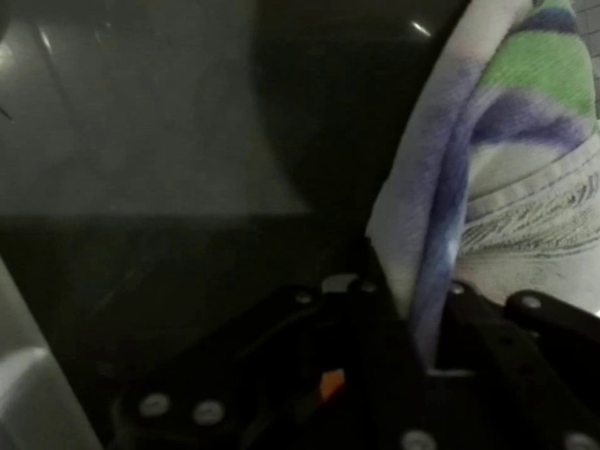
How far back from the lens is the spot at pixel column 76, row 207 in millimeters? 173 mm
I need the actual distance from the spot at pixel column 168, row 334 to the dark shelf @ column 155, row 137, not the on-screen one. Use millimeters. 81 mm
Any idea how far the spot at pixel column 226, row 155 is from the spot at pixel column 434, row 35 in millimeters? 82 mm
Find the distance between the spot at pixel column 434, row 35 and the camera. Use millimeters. 151 mm
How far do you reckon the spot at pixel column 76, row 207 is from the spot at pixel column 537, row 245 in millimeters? 163 mm
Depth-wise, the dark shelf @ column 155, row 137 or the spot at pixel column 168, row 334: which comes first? the dark shelf @ column 155, row 137
